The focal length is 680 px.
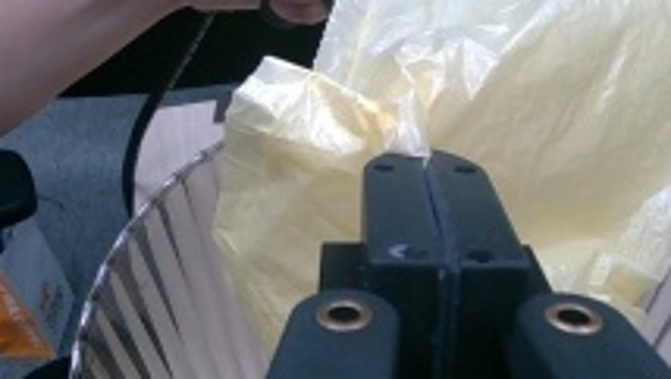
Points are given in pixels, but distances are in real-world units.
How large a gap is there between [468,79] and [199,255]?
136 millimetres

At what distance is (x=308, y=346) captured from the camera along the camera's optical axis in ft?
0.22

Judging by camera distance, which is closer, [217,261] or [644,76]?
[644,76]

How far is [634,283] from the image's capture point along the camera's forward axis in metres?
0.16

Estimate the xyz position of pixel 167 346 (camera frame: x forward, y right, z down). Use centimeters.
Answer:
(23.1, -5.6, 5.2)

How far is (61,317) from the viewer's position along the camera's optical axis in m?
1.26

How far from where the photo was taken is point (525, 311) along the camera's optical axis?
0.07 metres

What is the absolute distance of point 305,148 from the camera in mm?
138

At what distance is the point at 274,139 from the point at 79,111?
67.76 inches

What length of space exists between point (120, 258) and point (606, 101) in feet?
0.48

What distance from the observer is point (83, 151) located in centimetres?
162.7

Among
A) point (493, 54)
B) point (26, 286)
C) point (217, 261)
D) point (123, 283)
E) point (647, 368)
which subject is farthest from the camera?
point (26, 286)

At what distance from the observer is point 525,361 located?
70 mm

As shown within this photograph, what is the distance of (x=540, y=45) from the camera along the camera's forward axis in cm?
14.0

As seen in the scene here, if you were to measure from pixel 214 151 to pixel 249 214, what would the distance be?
0.269ft

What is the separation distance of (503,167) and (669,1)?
53 millimetres

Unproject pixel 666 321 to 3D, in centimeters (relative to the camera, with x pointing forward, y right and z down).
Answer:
(24.5, 11.9, 4.7)

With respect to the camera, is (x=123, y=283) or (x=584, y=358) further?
(x=123, y=283)

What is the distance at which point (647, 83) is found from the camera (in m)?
0.15

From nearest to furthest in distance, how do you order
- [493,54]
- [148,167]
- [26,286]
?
[493,54], [148,167], [26,286]

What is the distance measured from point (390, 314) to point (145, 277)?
0.541ft

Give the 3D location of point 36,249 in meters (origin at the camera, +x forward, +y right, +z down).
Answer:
(1.178, -0.510, 0.100)

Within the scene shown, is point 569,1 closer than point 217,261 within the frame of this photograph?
Yes
